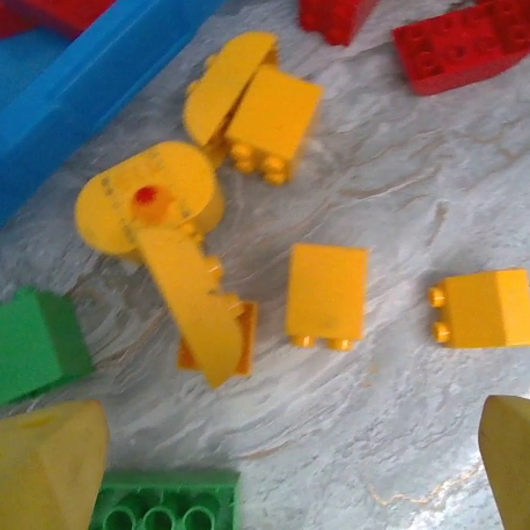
Wiping the photo from its left edge toward its right edge, which gets reached sooner, the yellow brick seen at (270, 125) or the yellow lego seen at (485, 307)?
=> The yellow brick
If a sideways scanning beam hits the yellow brick seen at (270, 125) after the yellow lego seen at (485, 307), is it travelling toward the right or left?
=> Left
